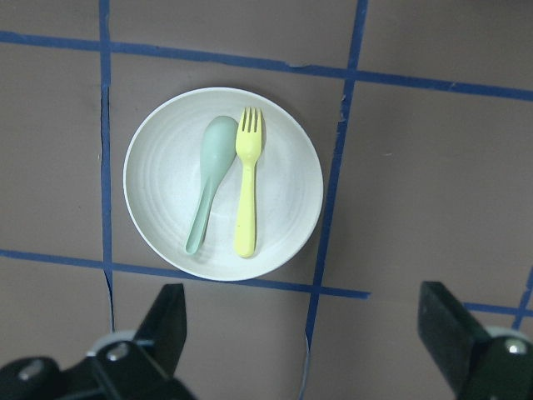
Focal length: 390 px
If the camera swivels sideways, in which direction, left or right, does the blue tape grid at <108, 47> get centred before it is lost?
left
Would it be wrong to say the blue tape grid is in the left half of the picture?
no
Splitting the image down the middle, would the left piece hold more or less of the off-white plate at <161, 164> than the right piece?
more
To set a cup down as far from the off-white plate at <161, 164> as possible, which side of the image should it go on, left or right?
right
